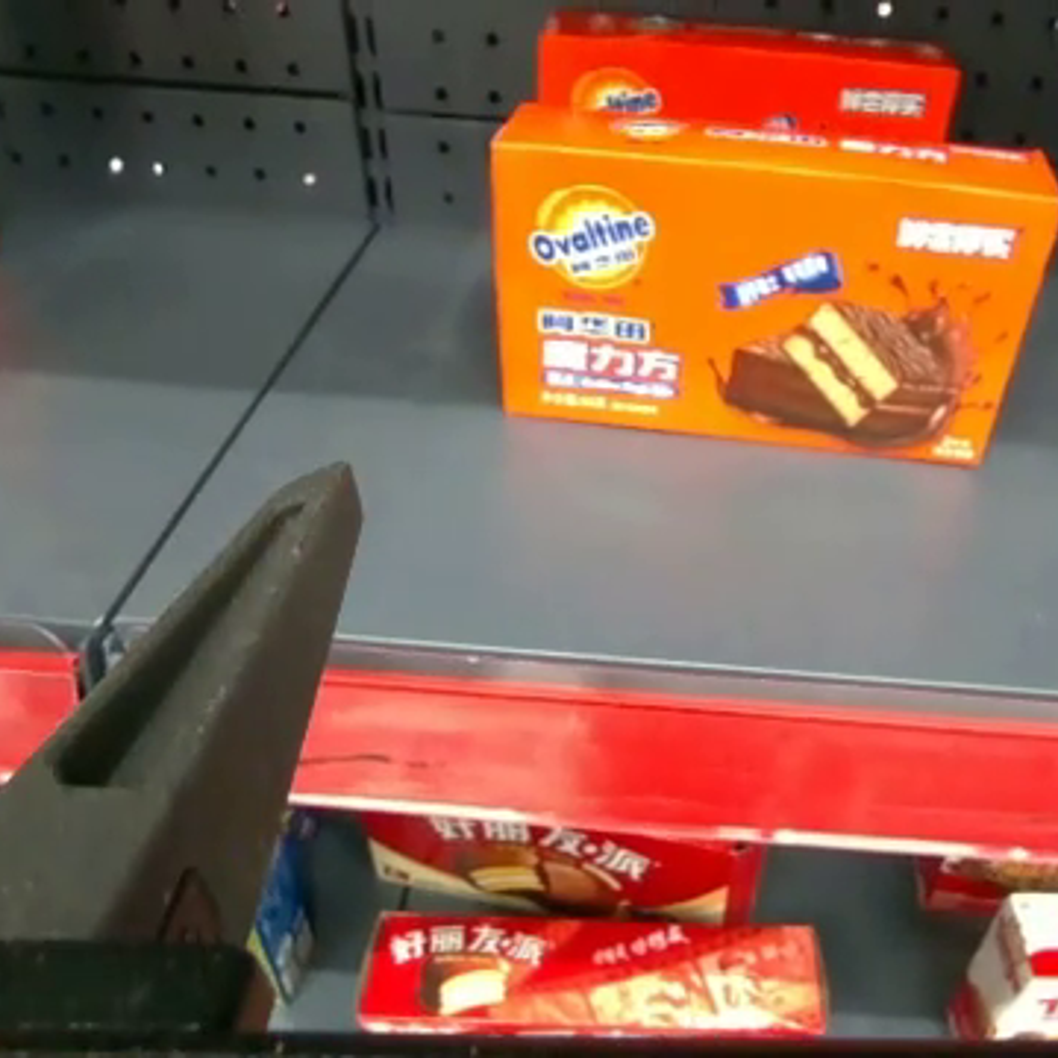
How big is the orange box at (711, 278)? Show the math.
True size ≈ 15.4 cm
Edge pixels: (498, 256), (1029, 312)
Size in the image = √((1029 − 498)² + (312 − 256)²) = 534 px
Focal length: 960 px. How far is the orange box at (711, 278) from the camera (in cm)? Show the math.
Depth = focal length × true size / size in the image = 960 × 15.4 / 534 = 27.7 cm
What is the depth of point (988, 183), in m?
0.255
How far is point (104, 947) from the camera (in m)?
0.060
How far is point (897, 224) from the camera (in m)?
0.260
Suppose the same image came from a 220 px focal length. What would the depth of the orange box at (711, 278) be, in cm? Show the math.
Depth = focal length × true size / size in the image = 220 × 15.4 / 534 = 6.3 cm
